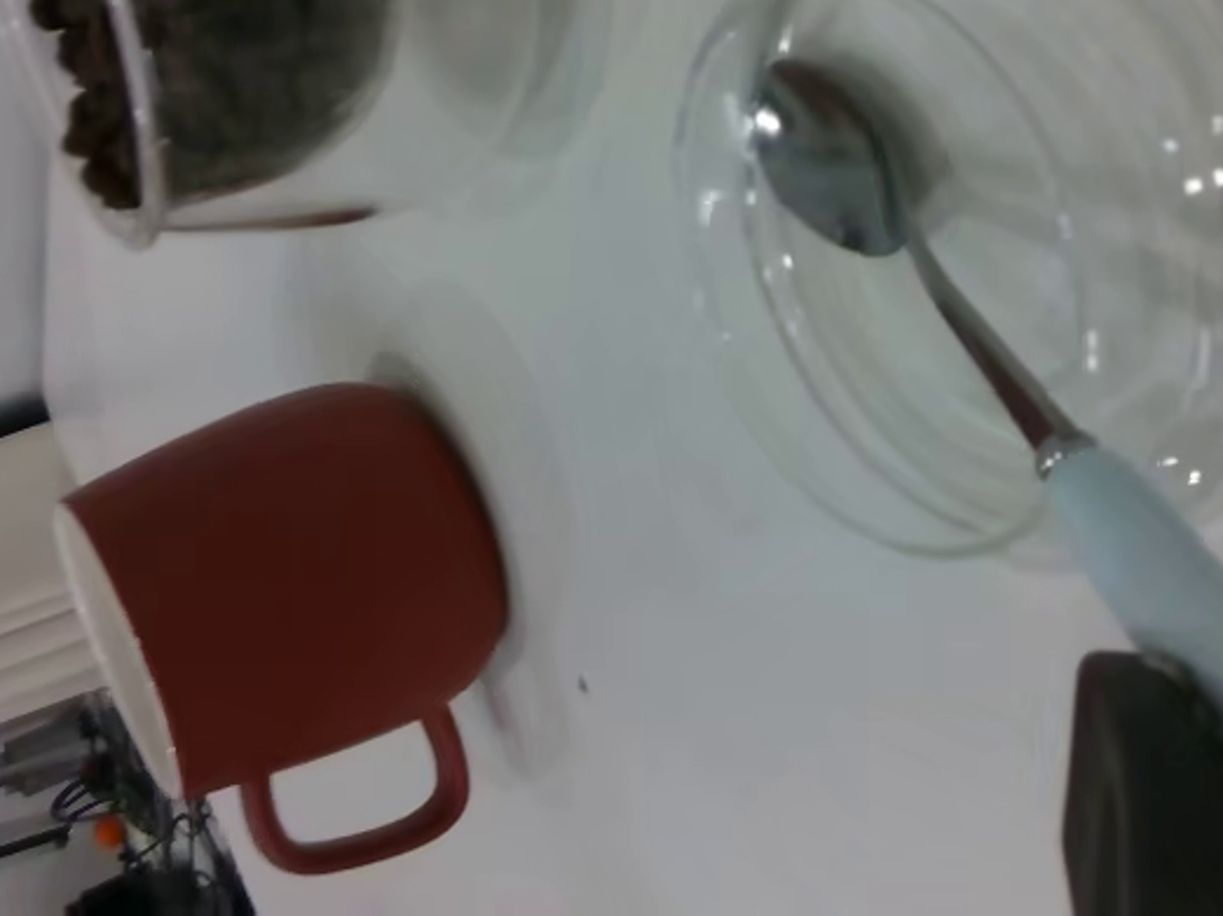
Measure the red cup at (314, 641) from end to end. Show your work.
Actual size ≈ 12.5 cm
Edges: (226, 420), (399, 853)
Apparent size = √((399 − 226)² + (853 − 420)²) = 466 px
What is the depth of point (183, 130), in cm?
21.1
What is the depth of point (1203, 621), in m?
0.11
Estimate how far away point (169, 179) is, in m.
0.22
